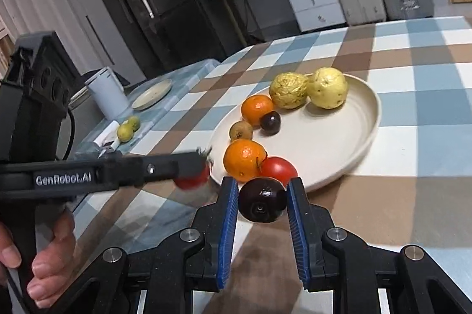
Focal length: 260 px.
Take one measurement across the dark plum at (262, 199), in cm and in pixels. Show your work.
Actual span ≈ 2.4 cm
Edges: (262, 177), (262, 223)
Span in pixels = 223 − 177 = 46 px
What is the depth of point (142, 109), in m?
0.935
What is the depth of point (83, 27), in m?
2.734
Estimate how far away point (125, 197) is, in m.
0.330
